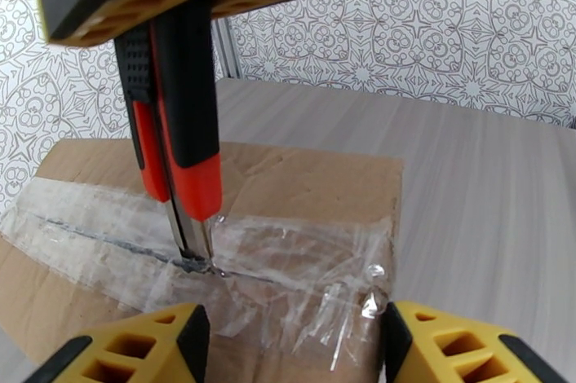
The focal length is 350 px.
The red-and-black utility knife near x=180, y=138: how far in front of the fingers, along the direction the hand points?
around 1.4 cm
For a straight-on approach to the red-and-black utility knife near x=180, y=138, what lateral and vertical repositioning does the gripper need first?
left: 2.7 cm, up: 5.1 cm
